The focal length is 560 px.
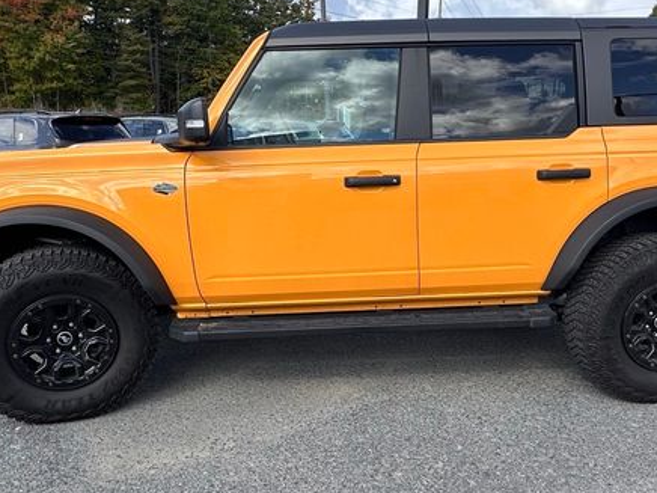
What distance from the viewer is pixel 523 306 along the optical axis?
303 cm

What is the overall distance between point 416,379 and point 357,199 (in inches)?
46.5

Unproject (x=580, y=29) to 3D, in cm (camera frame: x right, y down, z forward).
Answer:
(133, -114, 291)

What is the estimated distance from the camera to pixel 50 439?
2.81m

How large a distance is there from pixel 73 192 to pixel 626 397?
303 cm

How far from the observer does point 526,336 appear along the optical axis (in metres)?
3.89

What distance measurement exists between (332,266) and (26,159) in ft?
5.39

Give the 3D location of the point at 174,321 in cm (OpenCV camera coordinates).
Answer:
(-82, 40, 303)

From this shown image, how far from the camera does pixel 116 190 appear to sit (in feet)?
9.27

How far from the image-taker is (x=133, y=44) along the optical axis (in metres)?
38.7

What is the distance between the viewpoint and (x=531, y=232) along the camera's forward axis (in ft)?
9.43

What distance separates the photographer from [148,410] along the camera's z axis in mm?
3074

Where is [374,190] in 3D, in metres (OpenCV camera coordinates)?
(0.23, -0.28, 2.81)

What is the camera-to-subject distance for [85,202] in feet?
9.29

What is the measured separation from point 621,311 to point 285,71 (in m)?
2.13

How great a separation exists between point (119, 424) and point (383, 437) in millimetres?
1353

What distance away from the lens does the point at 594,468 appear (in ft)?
7.92

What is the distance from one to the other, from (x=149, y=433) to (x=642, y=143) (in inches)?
114
